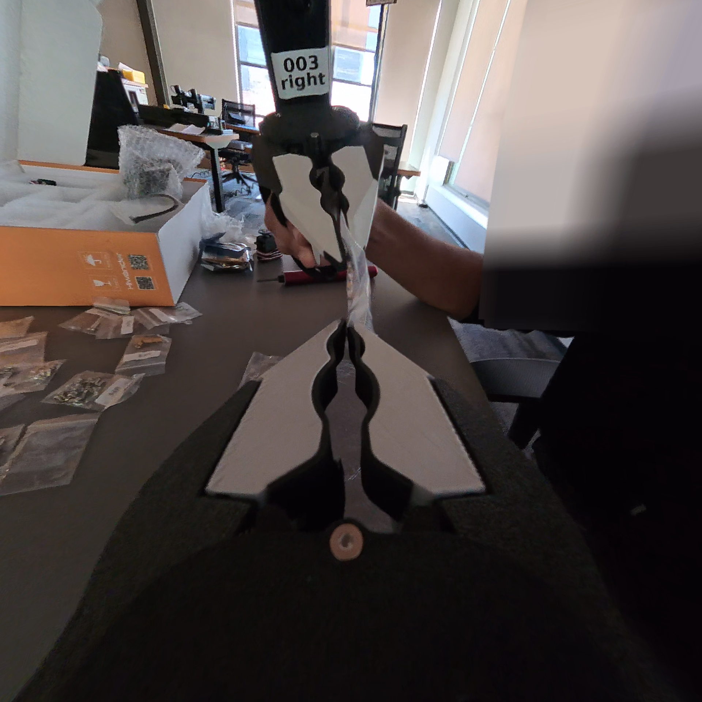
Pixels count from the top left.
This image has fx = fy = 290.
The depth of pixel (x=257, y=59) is 4590 mm.
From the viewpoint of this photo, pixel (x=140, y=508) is 60 mm away.
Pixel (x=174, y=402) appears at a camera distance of 248 mm.
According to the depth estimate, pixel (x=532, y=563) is 52 mm from the camera.
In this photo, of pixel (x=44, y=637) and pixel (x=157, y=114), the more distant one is pixel (x=157, y=114).
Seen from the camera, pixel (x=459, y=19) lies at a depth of 4208 mm.
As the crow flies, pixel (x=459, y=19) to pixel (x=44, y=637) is 6564 mm.
